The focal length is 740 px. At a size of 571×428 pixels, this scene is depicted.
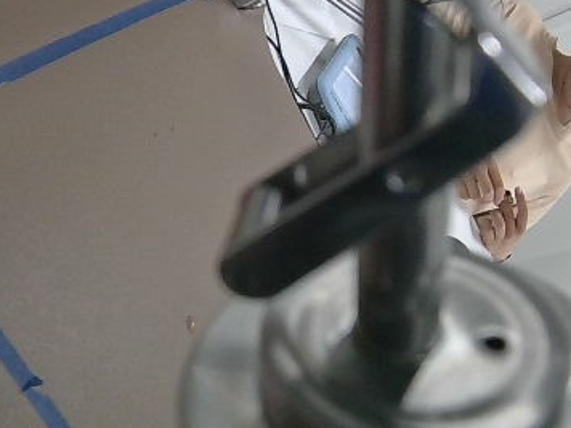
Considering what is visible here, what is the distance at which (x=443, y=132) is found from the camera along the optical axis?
111 millimetres

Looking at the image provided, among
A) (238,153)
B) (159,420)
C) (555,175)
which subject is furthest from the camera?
(555,175)

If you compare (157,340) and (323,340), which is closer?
(323,340)

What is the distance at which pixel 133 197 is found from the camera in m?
0.448

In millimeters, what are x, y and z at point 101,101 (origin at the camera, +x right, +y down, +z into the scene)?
(-111, -68, 451)

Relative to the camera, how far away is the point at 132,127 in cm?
46.7

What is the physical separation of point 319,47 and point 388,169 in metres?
0.947

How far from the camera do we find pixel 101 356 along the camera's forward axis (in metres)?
0.388

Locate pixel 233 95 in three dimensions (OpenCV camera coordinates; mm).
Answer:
(-41, -94, 586)

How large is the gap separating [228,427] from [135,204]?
0.322 meters

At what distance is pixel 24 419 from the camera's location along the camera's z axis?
33.8 cm

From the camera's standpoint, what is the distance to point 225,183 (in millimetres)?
538

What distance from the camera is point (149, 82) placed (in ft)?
1.635

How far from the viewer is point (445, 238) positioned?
0.418 feet

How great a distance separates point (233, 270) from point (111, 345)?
283 mm

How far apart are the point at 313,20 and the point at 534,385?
0.968 metres

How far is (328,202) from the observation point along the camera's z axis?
12.1cm

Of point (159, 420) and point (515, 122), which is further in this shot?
point (159, 420)

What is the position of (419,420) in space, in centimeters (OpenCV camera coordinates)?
(2.2, 3.5, 12.4)

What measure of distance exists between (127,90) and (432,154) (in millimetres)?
389

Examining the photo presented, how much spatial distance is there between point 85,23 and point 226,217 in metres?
0.160

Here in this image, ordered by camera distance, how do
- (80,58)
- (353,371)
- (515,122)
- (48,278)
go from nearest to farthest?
1. (515,122)
2. (353,371)
3. (48,278)
4. (80,58)

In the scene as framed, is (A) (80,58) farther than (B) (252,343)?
Yes
